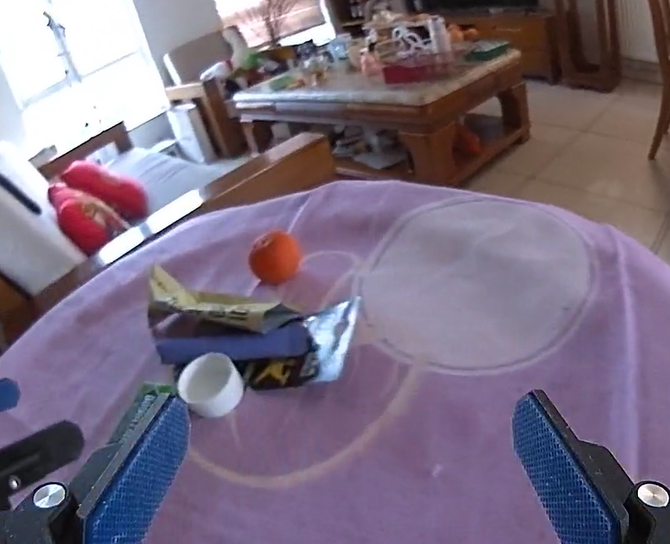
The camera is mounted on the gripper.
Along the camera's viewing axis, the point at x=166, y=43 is 318.5 cm out.
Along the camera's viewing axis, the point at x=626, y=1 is 230.1 cm out.
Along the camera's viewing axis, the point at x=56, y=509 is 6.3 cm out.
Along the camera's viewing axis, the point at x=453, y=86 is 164.5 cm out.
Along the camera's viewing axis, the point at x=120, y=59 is 301.8 cm out.
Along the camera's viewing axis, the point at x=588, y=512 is 6.7 cm out.
